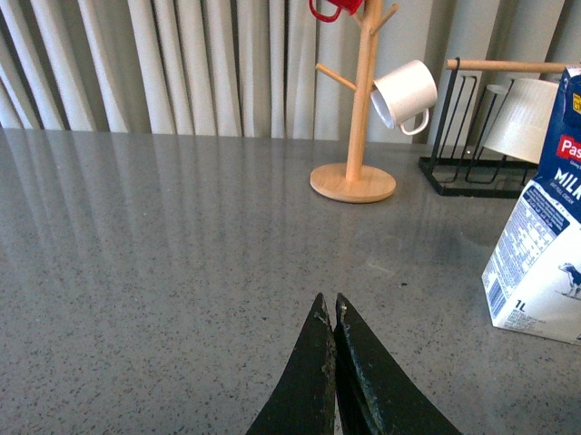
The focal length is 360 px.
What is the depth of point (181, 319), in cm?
30.0
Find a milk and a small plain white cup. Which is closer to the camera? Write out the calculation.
Milk: pixel (541, 227), depth ≈ 27.3 cm
Small plain white cup: pixel (405, 93), depth ≈ 46.3 cm
Depths: 27.3 < 46.3
Closer to the camera: milk
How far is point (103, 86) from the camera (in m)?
0.725
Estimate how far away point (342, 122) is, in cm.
74.5
